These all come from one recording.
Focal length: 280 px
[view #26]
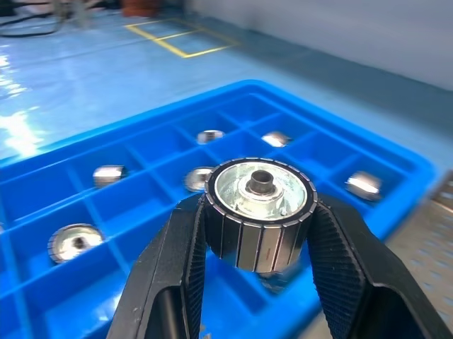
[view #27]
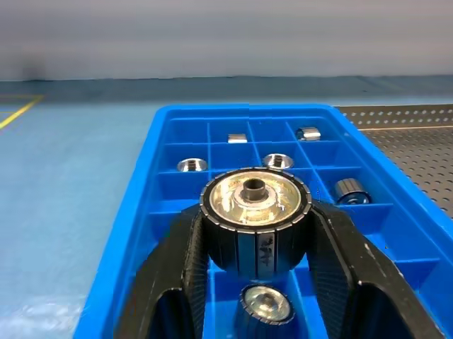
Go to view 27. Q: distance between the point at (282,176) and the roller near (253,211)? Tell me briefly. approx 0.9 inches
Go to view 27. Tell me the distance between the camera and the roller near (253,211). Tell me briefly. About 3.2 inches.
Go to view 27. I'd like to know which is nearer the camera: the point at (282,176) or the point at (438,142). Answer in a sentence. It looks like the point at (282,176) is nearer.
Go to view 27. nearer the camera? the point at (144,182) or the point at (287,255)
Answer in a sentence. The point at (287,255) is nearer the lens.
